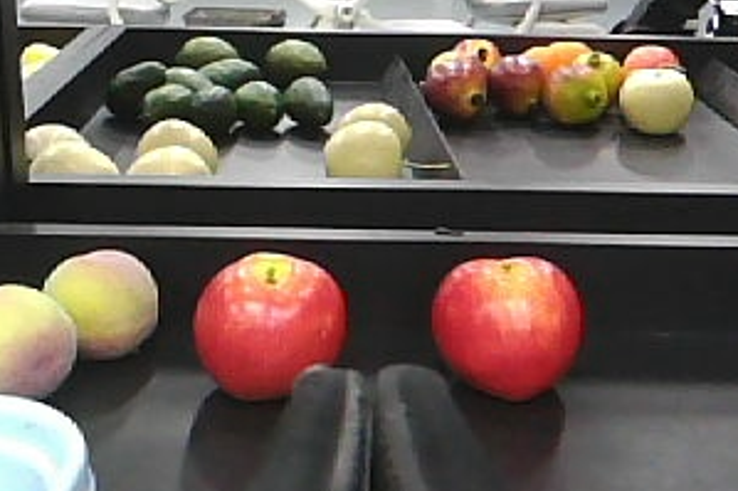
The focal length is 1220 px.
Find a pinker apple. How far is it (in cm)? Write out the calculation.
Pixel: (507, 314)
Edge pixels: (433, 329), (583, 329)
Size in pixels = 583 − 433 = 150 px
Actual size ≈ 9.6 cm
Depth = focal length × actual size ÷ size in pixels = 1220 × 9.6 ÷ 150 = 78.1 cm
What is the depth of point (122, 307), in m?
0.816
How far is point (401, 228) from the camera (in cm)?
98.4
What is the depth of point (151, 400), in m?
0.779
